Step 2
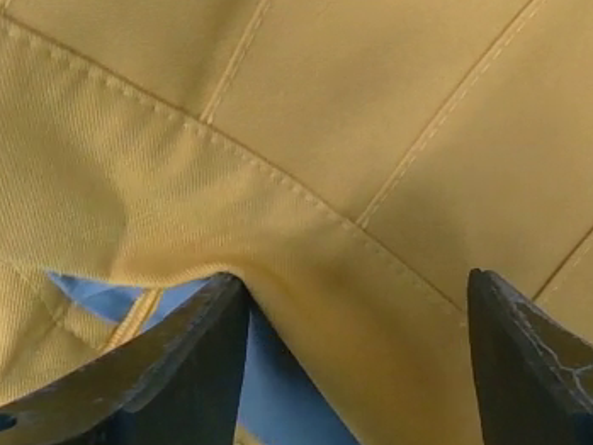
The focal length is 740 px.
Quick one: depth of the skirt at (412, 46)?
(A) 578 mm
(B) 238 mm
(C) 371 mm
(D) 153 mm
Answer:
D
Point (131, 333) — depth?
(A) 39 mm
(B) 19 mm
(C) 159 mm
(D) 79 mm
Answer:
C
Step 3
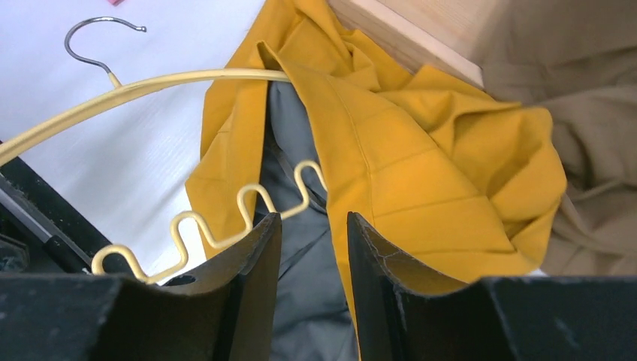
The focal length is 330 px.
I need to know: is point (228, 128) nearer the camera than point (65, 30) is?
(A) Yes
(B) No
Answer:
A
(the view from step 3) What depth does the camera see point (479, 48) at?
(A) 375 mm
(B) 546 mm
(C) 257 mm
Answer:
A
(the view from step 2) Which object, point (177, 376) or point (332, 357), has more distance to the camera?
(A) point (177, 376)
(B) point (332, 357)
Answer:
B
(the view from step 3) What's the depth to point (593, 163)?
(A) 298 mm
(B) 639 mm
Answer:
A
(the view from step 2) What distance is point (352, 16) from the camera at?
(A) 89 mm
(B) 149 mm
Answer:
B
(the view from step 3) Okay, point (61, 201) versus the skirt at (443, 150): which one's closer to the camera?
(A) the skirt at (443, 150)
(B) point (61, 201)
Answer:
A
